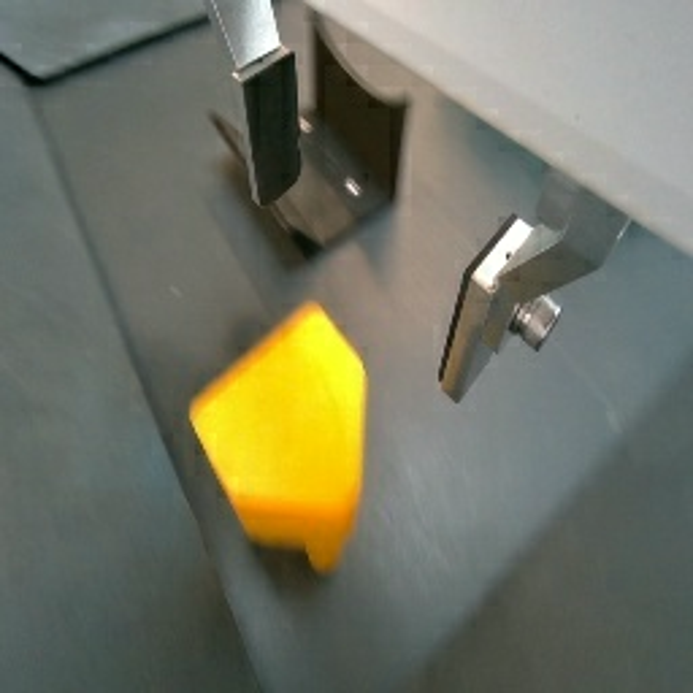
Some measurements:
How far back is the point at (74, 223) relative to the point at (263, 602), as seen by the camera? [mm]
Approximately 95 mm.
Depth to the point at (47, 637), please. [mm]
It's roughly 159 mm from the lens.
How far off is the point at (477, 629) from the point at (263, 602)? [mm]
Around 110 mm.
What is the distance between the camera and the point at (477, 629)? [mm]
Its depth is about 206 mm.
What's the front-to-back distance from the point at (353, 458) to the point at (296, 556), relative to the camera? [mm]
82 mm behind.
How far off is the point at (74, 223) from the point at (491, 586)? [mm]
Estimated: 343 mm.
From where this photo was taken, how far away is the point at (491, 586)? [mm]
It's about 229 mm away.
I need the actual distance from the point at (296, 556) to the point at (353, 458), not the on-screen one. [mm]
I get 104 mm.
